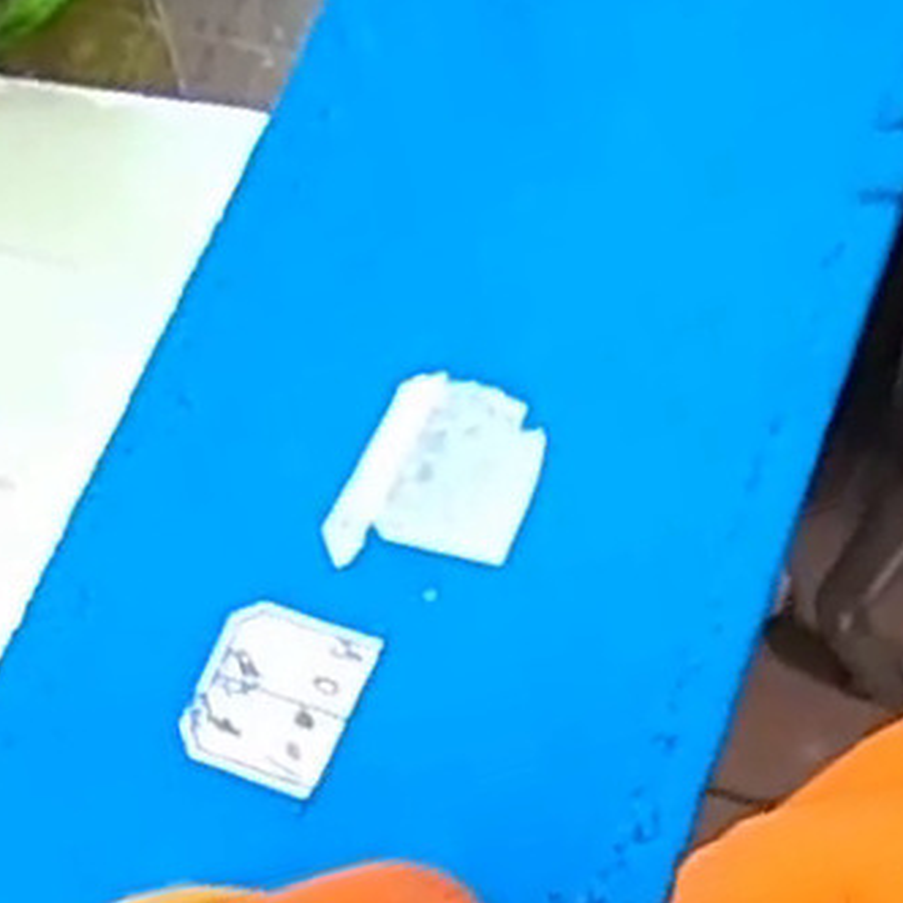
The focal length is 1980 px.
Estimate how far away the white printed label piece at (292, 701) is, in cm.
22.0
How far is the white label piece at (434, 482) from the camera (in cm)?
23.0
